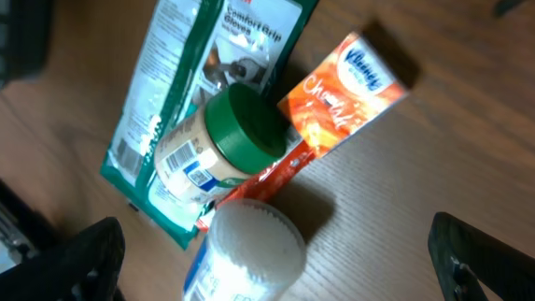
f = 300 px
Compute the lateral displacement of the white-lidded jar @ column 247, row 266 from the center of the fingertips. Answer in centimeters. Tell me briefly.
Should be 1.7 centimetres to the left.
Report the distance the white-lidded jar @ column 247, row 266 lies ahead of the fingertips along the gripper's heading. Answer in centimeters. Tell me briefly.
Something like 8.4 centimetres.
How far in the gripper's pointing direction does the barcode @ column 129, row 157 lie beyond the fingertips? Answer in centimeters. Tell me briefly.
20.8 centimetres or so.
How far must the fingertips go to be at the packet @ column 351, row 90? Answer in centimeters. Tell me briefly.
Close to 13.0 centimetres.
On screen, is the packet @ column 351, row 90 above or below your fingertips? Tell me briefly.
The packet @ column 351, row 90 appears above the fingertips in the picture.
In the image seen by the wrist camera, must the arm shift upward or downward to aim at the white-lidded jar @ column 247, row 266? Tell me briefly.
Shift down.
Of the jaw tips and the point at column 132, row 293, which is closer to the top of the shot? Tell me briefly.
The jaw tips are nearer the top of the shot than the point at column 132, row 293.
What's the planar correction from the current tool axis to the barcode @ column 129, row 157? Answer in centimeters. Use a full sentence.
It's 15.2 centimetres to the left and 8.8 centimetres down in the gripper's frame.
